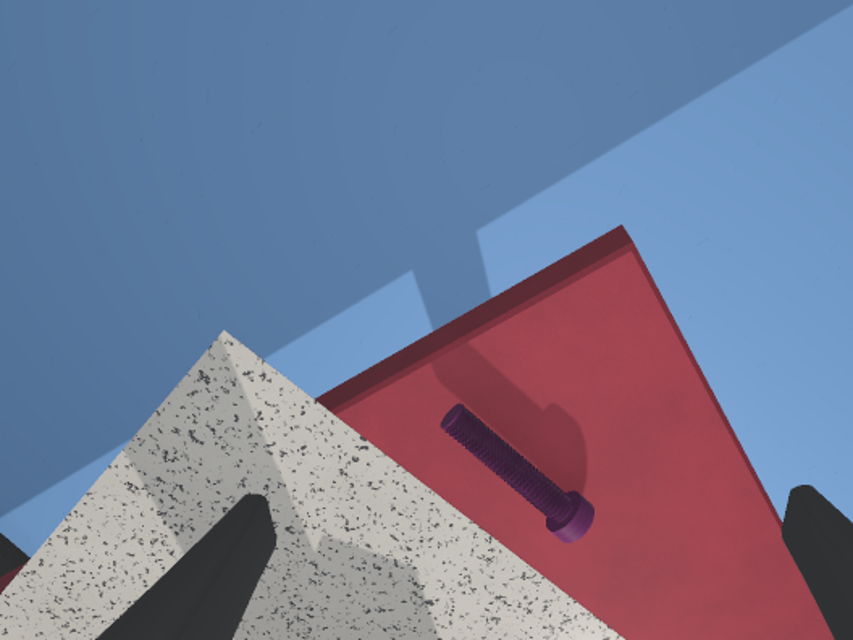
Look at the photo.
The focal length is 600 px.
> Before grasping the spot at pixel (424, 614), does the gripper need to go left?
yes
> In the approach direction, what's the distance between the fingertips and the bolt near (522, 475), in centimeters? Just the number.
8.4
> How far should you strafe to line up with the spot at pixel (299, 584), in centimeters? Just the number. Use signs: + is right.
-9.8
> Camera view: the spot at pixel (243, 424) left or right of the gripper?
left
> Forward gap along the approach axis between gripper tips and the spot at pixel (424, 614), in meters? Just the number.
0.095
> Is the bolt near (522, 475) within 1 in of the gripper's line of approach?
no
